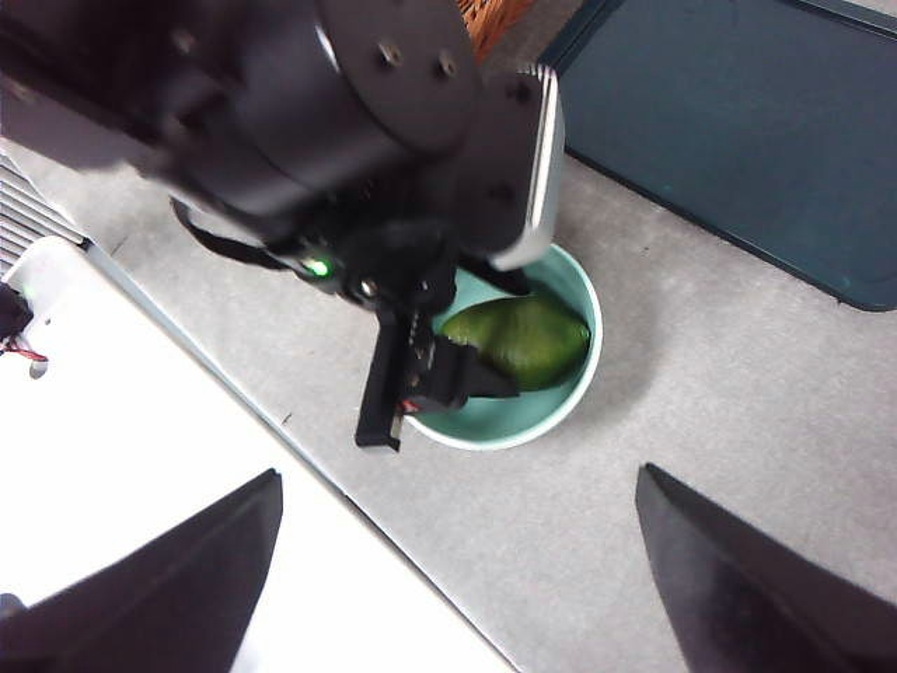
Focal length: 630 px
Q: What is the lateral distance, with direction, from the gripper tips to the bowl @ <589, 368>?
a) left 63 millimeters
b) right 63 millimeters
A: b)
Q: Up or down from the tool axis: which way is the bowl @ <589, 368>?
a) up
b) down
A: b)
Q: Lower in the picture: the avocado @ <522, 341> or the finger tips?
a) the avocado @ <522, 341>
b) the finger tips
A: b)
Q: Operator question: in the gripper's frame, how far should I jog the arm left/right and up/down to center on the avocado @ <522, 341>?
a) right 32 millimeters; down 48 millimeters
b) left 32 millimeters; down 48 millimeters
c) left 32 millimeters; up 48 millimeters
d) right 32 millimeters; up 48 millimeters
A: a)
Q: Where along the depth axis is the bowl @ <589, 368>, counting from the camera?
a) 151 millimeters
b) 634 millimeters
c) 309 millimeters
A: c)
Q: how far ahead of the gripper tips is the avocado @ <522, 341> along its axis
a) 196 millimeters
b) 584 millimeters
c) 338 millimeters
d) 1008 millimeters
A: a)
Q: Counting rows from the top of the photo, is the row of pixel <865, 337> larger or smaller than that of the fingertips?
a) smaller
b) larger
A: a)
